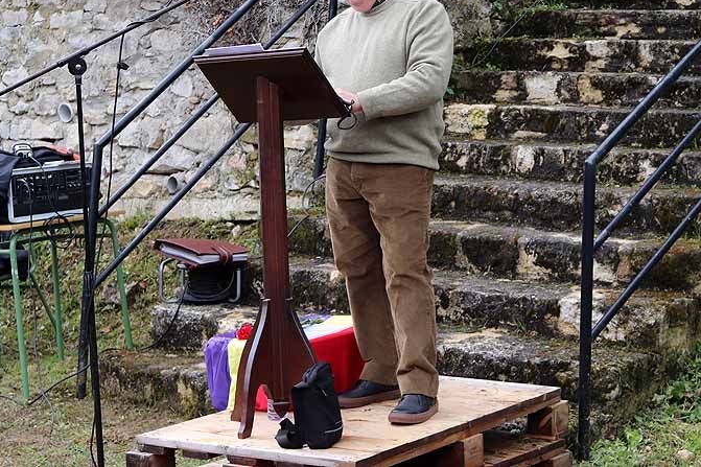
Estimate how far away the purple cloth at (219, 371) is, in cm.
434.8
